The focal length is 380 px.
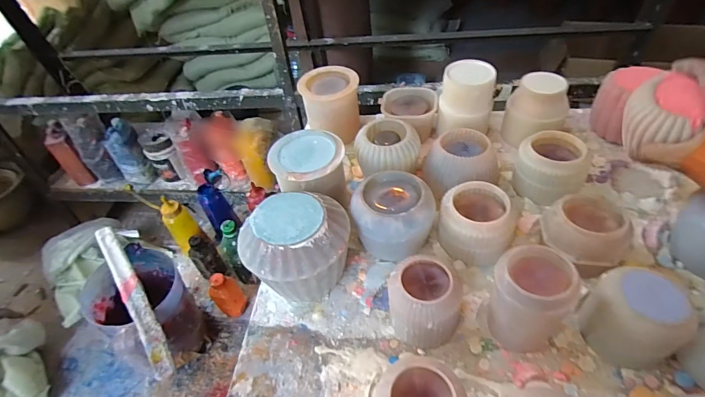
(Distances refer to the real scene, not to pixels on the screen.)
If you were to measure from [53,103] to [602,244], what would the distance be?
141.0cm

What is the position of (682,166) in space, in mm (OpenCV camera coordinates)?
(324, -32, 368)

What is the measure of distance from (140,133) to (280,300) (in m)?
1.06

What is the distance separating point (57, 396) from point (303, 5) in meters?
1.47

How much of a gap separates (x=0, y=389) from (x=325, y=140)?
1426 millimetres

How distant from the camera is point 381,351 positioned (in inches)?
16.16

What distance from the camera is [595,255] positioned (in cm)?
41.7

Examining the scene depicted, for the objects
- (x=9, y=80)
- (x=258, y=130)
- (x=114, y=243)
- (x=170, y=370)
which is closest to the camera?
(x=170, y=370)

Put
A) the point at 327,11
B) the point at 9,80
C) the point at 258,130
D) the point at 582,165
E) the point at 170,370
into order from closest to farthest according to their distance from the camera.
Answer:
the point at 582,165 < the point at 170,370 < the point at 258,130 < the point at 327,11 < the point at 9,80

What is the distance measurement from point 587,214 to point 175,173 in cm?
125.4

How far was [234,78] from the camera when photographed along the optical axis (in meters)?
1.95

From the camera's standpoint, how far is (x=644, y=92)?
40.9 centimetres

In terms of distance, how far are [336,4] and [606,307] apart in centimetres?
118.9

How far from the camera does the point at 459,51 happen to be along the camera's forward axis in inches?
87.92

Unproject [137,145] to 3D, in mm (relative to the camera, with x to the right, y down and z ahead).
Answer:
(-724, -177, 1263)

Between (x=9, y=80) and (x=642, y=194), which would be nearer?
(x=642, y=194)

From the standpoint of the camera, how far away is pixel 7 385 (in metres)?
1.18

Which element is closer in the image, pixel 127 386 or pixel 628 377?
pixel 628 377

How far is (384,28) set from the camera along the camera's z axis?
7.620ft

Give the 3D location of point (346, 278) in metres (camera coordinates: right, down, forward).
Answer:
(-0.008, 0.103, 0.483)

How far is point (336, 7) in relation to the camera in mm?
1244

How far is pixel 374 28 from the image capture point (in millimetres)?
2285

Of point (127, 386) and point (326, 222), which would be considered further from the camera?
point (127, 386)
